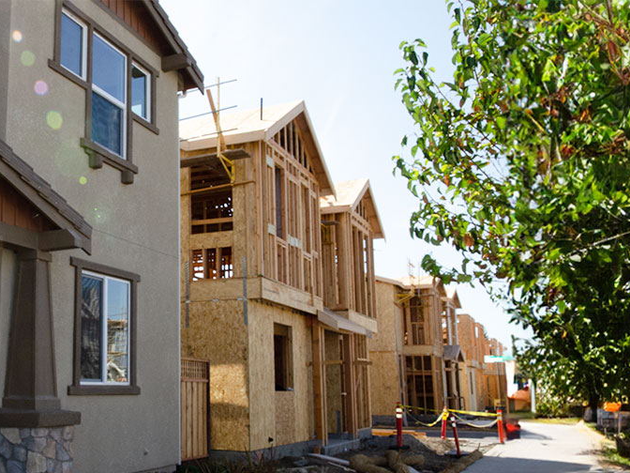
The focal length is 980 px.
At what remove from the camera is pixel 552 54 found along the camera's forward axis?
8717 mm

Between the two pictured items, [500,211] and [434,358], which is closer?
[500,211]

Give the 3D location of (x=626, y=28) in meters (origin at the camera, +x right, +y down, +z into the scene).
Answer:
(2.70, -1.81, 8.83)

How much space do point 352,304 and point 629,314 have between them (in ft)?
48.5

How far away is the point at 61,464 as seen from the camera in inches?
395

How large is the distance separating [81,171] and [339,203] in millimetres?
16247

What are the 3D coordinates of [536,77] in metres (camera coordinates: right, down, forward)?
(1.88, -1.36, 8.58)

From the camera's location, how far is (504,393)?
52.2 meters

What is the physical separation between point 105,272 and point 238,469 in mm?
4185

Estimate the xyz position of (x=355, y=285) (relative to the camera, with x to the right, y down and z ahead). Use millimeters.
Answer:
(1139, 1426, 28565)

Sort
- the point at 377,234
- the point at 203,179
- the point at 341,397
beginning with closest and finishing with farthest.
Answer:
the point at 203,179 → the point at 341,397 → the point at 377,234

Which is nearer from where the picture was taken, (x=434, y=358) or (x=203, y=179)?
(x=203, y=179)

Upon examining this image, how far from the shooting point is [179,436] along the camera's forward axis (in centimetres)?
1394

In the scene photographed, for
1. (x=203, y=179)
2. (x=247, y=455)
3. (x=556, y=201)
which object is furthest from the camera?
(x=203, y=179)

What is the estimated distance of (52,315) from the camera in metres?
10.9

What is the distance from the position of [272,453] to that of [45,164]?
8.68 m

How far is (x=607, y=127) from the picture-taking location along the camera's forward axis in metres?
7.90

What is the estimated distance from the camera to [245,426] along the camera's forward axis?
18.3 meters

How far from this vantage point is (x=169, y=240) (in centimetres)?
1431

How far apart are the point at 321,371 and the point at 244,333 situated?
16.1 feet

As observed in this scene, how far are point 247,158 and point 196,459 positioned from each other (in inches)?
239

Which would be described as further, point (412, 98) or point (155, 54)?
point (155, 54)

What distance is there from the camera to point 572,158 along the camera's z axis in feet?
29.1
